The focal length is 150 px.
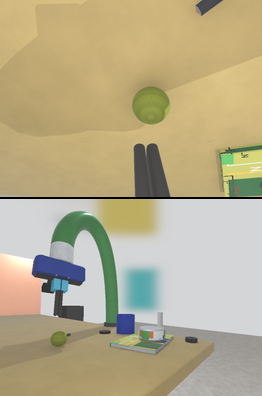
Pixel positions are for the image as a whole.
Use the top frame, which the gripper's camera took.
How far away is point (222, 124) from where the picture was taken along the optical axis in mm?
207

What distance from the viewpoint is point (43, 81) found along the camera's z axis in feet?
0.644

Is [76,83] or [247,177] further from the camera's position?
[247,177]

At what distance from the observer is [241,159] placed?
0.742 ft

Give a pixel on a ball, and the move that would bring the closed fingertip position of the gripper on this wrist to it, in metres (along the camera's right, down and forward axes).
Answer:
[151, 105], offset (0.009, -0.035, 0.034)

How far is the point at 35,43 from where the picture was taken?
0.553ft

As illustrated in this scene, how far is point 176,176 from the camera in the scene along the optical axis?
289mm

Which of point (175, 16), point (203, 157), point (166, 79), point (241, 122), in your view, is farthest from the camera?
point (203, 157)

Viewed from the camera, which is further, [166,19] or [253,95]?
[253,95]

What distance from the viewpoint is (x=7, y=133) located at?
26.6cm

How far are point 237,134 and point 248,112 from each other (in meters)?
0.039

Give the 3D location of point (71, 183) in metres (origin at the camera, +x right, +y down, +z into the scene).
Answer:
(-0.138, 0.194, 0.348)

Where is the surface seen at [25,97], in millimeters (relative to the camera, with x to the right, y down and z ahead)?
(-148, -2, 214)

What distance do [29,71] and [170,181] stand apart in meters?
0.307

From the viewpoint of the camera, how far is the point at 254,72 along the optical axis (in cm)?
16.2

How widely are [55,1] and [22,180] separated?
0.410 metres

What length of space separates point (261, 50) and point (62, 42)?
203 mm

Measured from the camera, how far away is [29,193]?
40.5 cm
